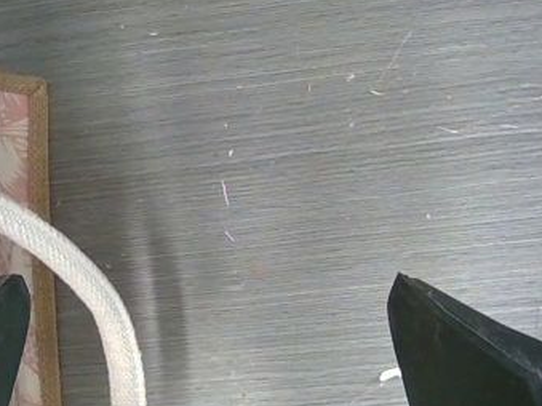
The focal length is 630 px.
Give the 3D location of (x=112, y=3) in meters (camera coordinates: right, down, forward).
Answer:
(-0.102, -0.128, 0.397)

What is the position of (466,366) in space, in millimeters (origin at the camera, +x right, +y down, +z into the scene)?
(33, 28, 108)

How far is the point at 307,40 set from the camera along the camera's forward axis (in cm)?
39.3

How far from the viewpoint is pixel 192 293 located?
38.1 cm

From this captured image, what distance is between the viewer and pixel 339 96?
390mm

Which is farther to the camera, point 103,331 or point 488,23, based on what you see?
point 488,23

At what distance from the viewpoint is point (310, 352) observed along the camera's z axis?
0.377m

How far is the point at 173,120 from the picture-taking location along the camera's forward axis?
390 millimetres

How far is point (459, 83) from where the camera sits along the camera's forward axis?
1.279 feet

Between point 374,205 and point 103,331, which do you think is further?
point 374,205

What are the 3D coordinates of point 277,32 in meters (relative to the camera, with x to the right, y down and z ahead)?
(0.003, -0.106, 0.394)

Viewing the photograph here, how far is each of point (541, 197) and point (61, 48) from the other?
30.8cm

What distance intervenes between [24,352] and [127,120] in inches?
6.19

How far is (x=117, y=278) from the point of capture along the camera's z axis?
0.382m

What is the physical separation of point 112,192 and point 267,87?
11.6 centimetres

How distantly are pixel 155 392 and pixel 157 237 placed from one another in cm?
9.5

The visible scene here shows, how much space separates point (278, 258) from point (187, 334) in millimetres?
73

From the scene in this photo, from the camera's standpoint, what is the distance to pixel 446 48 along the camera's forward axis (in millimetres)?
391

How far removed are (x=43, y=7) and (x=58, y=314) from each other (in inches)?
7.79

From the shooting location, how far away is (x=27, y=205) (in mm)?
383
